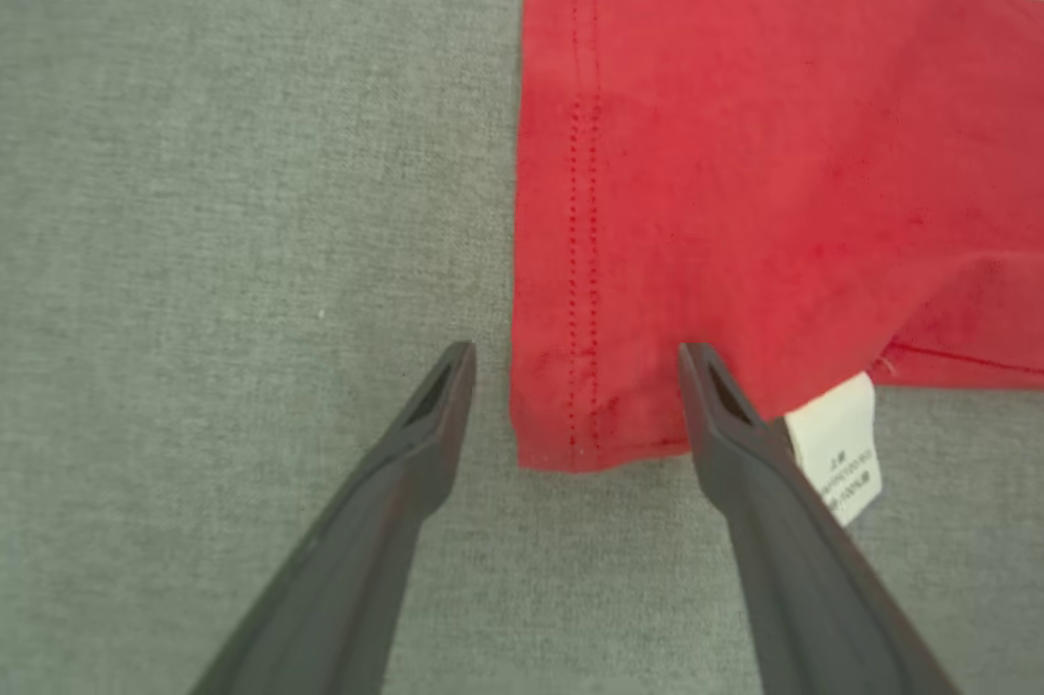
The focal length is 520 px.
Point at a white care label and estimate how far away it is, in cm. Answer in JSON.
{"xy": [839, 444], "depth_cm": 11.3}
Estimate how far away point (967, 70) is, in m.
0.134
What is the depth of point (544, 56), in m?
0.116
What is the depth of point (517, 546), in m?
0.104
